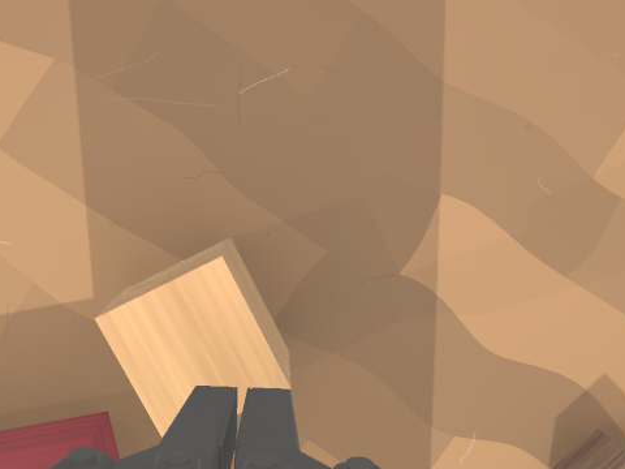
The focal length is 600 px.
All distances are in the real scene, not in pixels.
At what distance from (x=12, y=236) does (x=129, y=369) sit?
5.6 cm

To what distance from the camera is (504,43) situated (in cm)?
16.6

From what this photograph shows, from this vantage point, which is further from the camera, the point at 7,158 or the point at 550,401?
the point at 550,401

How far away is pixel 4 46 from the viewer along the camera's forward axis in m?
0.158

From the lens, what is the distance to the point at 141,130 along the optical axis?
16.3 cm

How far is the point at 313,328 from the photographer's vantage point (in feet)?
0.575

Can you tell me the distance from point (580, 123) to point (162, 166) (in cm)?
11.8

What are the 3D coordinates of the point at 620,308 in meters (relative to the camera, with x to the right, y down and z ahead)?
(0.091, 0.022, 0.180)

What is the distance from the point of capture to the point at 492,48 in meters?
0.166

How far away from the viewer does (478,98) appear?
0.551 feet

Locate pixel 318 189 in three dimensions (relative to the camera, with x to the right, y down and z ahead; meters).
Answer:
(0.002, -0.013, 0.169)

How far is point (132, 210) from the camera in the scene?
0.547 ft

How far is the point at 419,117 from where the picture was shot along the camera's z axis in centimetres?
16.8

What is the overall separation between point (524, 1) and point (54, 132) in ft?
0.438

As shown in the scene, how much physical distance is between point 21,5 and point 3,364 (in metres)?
0.101

